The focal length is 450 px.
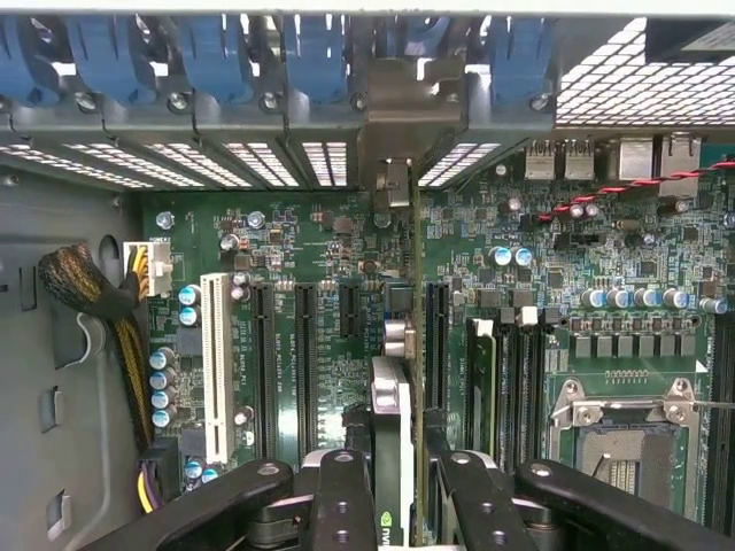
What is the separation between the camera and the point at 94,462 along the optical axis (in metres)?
0.178

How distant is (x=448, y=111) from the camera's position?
101mm

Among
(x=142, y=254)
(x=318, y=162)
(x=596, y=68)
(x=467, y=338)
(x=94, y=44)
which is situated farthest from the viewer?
(x=467, y=338)

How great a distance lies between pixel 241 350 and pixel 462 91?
0.512 ft

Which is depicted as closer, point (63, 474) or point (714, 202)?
point (63, 474)

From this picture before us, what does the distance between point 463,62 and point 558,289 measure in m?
0.145

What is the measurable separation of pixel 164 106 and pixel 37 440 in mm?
121

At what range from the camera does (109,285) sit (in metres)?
0.149

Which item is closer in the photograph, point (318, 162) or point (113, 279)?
point (318, 162)

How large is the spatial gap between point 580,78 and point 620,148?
0.072 metres

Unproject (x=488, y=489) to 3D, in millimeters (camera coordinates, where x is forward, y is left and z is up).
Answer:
(89, -24, -41)

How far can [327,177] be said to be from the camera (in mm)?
170

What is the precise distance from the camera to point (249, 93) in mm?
95

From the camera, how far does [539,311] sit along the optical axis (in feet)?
0.670

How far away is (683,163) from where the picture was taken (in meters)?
0.185

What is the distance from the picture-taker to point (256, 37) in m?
0.094

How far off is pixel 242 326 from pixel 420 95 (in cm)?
14.5

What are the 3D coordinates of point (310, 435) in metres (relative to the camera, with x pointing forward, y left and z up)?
(0.215, 0.027, -0.074)

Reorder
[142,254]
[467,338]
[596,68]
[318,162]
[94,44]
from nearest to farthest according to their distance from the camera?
[94,44]
[596,68]
[318,162]
[142,254]
[467,338]

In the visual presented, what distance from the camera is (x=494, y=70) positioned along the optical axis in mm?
91

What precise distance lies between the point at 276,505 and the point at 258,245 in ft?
0.442

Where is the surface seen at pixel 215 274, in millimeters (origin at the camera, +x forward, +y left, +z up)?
(199, 67, 3)
